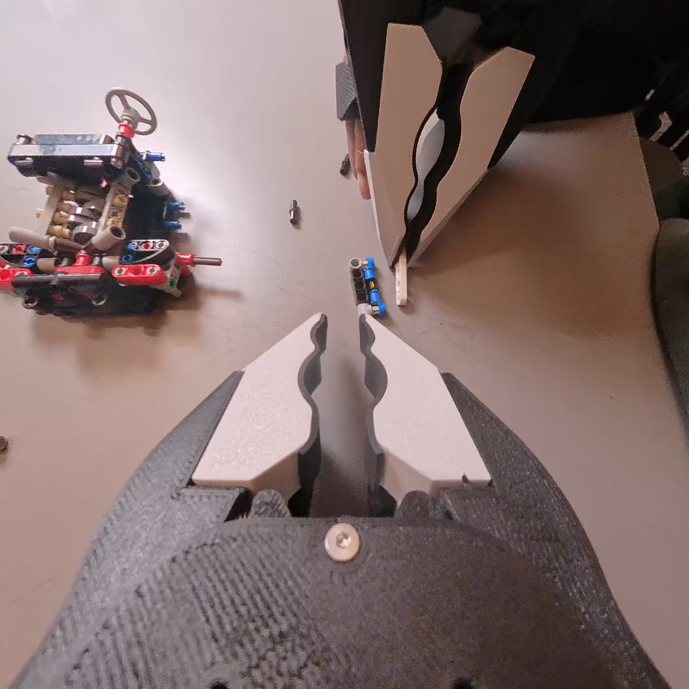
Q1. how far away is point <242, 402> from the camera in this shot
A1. Approximately 8.4 centimeters

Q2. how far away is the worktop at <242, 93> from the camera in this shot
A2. Approximately 23.4 centimeters

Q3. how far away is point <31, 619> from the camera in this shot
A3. Approximately 12.2 centimeters

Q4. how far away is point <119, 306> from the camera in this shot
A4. Approximately 15.7 centimeters

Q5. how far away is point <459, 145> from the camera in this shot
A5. Approximately 13.4 centimeters

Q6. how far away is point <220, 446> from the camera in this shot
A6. Approximately 7.1 centimeters

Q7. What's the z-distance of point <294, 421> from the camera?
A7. Approximately 7.8 centimeters

